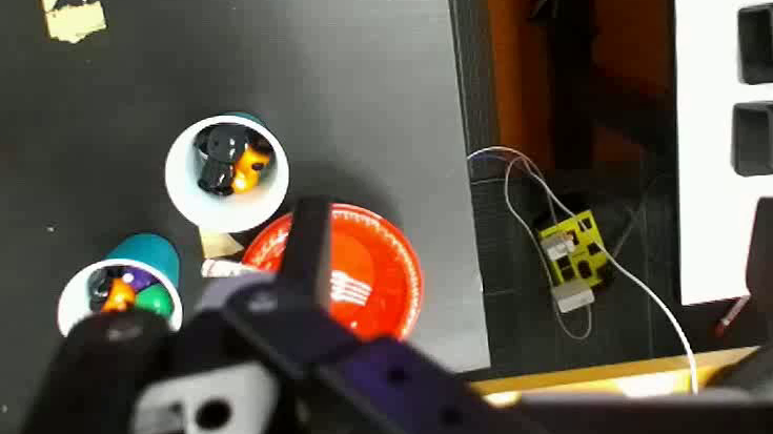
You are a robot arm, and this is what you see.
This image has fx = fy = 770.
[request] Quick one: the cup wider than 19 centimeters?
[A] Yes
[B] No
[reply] [B]
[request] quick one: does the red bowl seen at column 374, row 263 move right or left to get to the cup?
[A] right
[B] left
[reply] [B]
